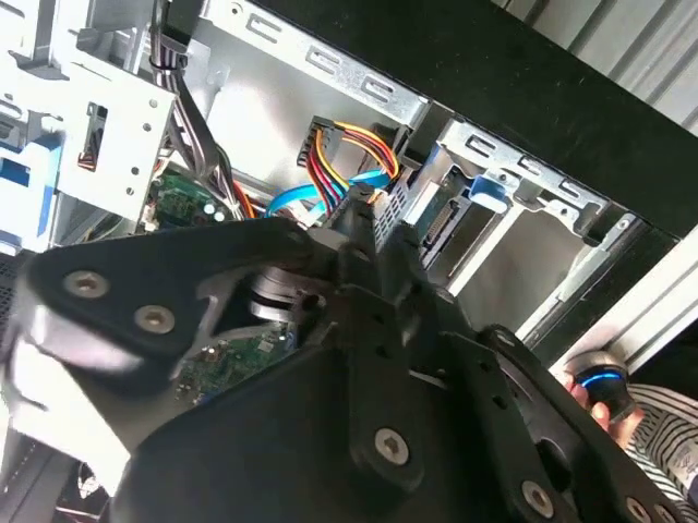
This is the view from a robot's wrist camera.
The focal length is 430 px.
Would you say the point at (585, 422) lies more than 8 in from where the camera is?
No.

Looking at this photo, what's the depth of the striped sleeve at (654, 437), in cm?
74.0

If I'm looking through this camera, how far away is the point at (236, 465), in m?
0.058

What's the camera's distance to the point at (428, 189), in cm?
20.2

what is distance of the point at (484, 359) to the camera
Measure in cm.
9.6

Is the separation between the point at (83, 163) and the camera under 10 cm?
No.

